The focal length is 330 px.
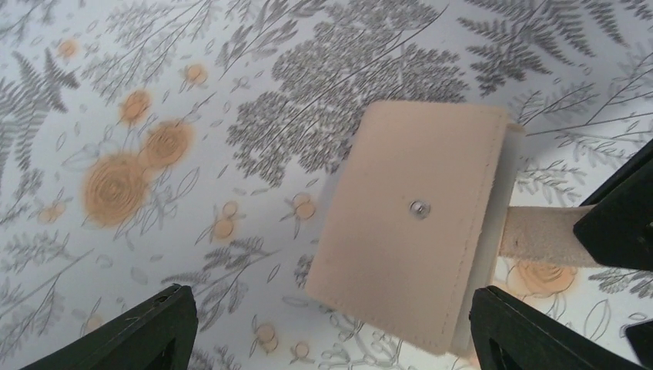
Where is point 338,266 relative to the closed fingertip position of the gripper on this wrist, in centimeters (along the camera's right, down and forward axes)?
(0.3, 0.4, 6.1)

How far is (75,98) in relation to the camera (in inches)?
8.96

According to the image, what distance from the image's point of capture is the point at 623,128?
0.171 m

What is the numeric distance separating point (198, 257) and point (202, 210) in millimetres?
27

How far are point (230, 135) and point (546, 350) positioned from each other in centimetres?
18.3

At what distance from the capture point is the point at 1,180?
0.218 metres

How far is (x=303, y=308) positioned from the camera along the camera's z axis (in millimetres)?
170

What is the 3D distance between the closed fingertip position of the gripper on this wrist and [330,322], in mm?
79

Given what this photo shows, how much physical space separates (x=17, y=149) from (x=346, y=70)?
227 mm

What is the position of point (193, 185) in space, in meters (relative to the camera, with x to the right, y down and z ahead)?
(-0.080, 0.001, 0.197)

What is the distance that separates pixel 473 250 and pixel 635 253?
48mm

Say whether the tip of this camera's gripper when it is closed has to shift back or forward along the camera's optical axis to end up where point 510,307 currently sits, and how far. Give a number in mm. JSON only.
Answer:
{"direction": "back", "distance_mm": 21}

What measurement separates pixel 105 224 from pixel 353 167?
0.502ft

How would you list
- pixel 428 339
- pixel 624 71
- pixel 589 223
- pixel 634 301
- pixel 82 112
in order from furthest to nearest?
pixel 82 112 > pixel 624 71 > pixel 634 301 > pixel 428 339 > pixel 589 223

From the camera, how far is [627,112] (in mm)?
173

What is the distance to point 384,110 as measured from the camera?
0.175 m

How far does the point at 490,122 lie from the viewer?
14.4 cm

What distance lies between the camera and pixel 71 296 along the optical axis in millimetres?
189

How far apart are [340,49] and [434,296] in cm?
15.3

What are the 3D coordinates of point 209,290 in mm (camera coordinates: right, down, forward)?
(-64, 57, 179)

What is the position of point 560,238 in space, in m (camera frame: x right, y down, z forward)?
(0.080, 0.019, 0.114)

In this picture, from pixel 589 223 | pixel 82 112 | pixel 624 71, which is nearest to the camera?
pixel 589 223

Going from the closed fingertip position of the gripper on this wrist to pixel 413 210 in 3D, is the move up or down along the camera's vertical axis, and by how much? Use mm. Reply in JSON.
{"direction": "up", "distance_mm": 23}

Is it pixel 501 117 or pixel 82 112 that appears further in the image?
pixel 82 112

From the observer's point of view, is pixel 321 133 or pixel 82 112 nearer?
pixel 321 133

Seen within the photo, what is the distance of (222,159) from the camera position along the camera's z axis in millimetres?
199

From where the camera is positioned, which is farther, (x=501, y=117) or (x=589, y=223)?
(x=501, y=117)
